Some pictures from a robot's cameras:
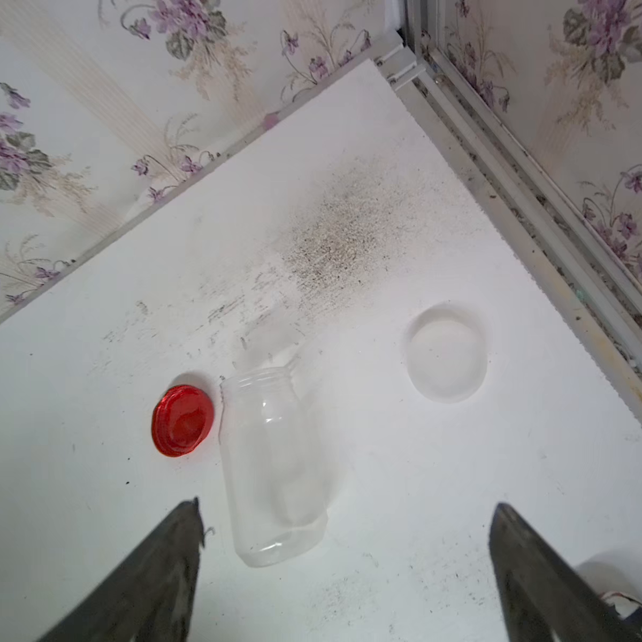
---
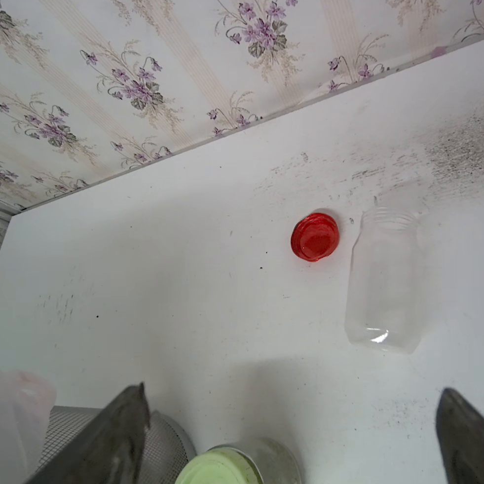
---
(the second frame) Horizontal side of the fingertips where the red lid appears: right
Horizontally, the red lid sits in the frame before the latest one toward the left.
